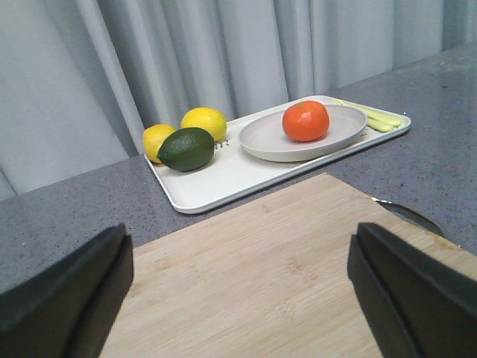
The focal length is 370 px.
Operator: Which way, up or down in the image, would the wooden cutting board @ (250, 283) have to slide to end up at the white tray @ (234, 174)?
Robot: up
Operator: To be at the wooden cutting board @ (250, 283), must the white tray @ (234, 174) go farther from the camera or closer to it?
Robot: closer
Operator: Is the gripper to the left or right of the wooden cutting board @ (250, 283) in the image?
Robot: left
